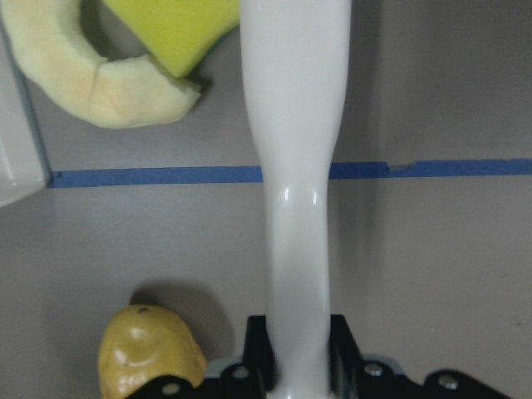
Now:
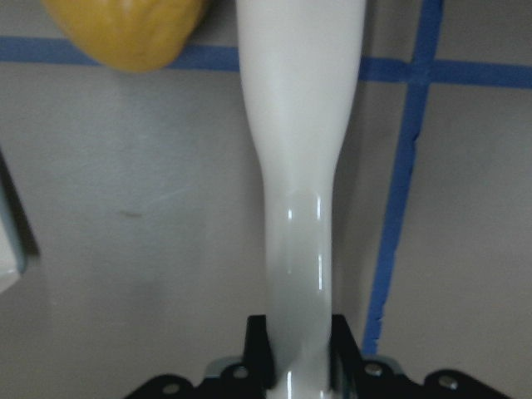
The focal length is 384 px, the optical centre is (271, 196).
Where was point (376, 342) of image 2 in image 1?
hidden
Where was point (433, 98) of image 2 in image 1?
hidden
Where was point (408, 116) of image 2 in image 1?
hidden
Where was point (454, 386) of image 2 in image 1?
on the gripper
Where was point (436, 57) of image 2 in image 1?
hidden
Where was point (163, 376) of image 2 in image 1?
on the gripper
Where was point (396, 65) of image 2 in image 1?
hidden
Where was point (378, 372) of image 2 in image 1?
on the gripper
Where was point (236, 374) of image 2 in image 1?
on the gripper
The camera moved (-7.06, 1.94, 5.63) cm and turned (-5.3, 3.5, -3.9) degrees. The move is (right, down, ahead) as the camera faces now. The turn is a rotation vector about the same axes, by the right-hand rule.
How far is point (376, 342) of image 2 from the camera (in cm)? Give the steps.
In image 1: hidden, so can't triangulate
Estimated depth ~ 22.1 cm
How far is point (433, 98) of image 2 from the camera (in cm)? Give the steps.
In image 1: hidden, so can't triangulate
Estimated depth ~ 17.2 cm
